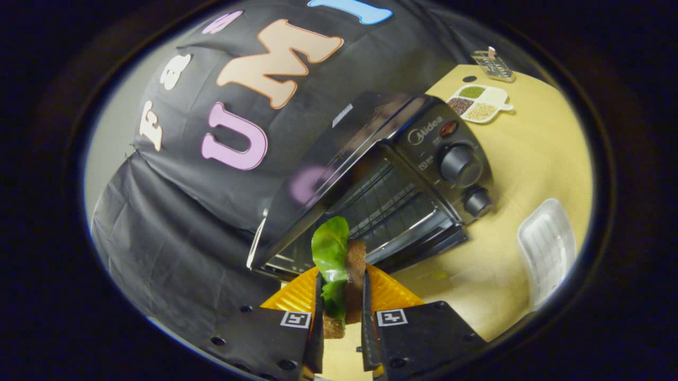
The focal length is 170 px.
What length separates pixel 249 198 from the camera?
0.739 metres

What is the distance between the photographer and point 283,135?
0.561m

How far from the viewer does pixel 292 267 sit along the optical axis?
0.778ft

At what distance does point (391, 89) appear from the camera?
442 mm

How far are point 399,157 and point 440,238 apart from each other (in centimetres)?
15.4

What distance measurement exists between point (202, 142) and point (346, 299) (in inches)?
31.68

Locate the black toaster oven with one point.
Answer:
(392, 180)

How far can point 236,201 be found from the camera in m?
0.730

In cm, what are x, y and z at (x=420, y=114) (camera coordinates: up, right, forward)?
(6.1, 4.9, 9.1)

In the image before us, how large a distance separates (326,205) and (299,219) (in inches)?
1.23

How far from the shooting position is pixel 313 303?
80 millimetres

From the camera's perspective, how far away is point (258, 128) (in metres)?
0.527

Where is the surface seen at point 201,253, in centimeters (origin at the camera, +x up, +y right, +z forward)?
(-29.6, -65.4, 56.2)

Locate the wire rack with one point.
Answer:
(384, 203)

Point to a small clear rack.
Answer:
[492, 65]

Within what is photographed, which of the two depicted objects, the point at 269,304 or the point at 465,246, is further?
the point at 465,246

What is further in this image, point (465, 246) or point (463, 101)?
point (463, 101)

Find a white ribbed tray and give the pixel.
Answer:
(548, 248)

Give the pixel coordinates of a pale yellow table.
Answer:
(530,159)

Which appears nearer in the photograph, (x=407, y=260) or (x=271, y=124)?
(x=407, y=260)

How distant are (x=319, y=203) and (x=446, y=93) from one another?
0.510m

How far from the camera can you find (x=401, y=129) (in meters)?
0.099
